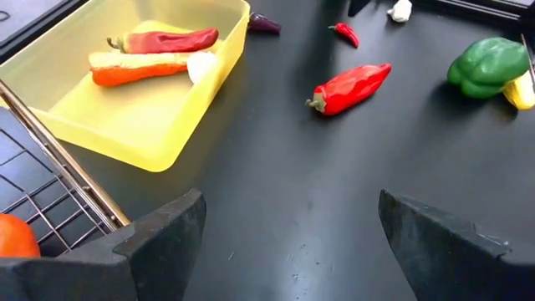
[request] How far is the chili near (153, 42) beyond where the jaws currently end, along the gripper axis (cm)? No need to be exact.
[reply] 29
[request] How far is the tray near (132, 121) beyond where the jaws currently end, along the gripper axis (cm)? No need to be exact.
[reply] 22
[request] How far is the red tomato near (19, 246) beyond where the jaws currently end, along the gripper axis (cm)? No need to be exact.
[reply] 7
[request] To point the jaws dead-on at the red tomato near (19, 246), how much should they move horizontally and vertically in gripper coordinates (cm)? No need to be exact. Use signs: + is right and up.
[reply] -20, -8
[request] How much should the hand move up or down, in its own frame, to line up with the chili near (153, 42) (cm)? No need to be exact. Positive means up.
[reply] 7
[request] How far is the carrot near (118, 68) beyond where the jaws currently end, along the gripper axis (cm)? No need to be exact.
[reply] 24
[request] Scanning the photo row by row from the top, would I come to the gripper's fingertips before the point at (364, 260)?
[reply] yes
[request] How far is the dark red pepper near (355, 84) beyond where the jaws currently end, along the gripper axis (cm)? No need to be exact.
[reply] 26
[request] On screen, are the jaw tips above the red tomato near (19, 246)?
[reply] yes
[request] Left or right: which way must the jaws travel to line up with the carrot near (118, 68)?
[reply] left
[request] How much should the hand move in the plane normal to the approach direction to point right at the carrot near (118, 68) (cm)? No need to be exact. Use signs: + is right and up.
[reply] -20, 4
